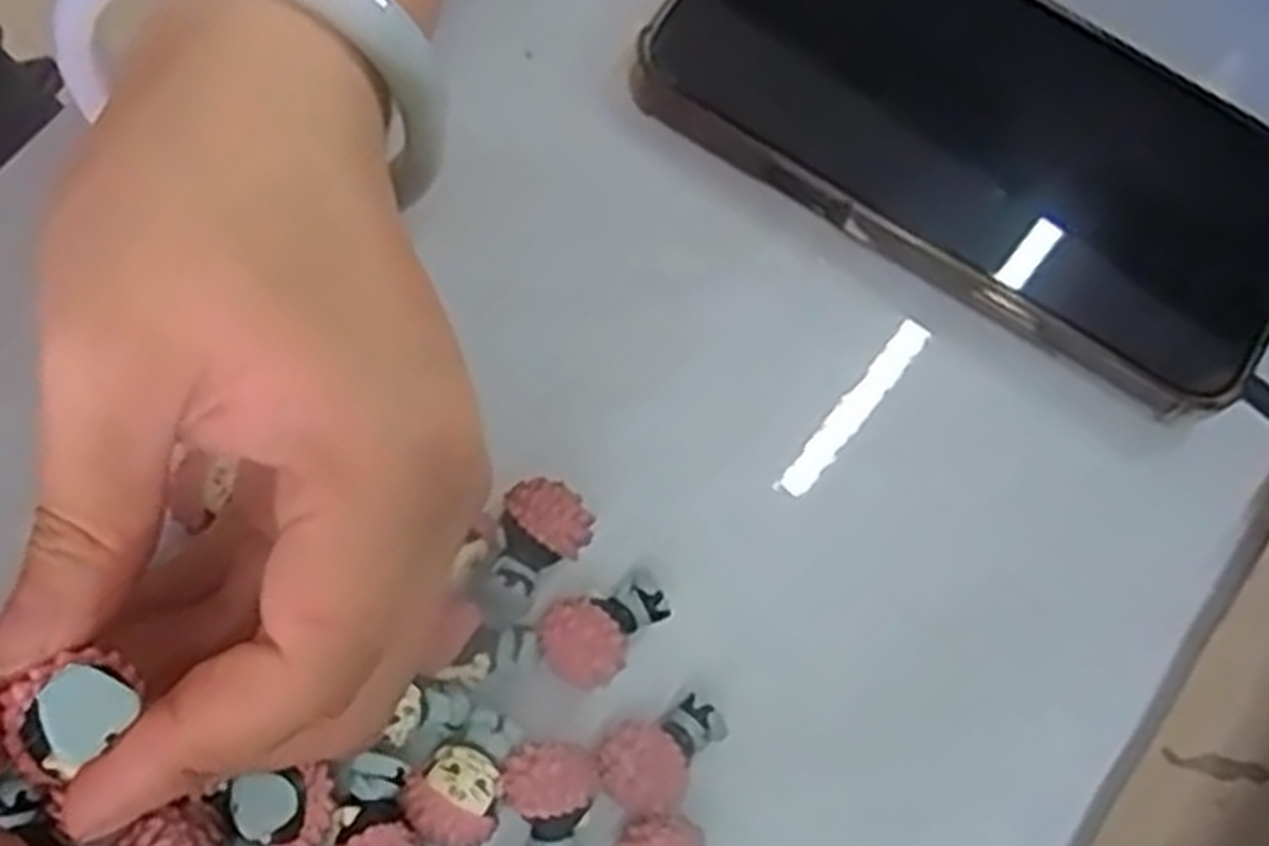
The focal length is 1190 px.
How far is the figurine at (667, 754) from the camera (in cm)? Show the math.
Edge pixels: (693, 694), (621, 807)
Physical size: about 2.8 cm
Size in the image = sqrt((693 - 621)^2 + (807 - 694)^2) = 134 px
Depth = focal length * physical size / size in the image = 1190 * 2.8 / 134 = 24.9 cm
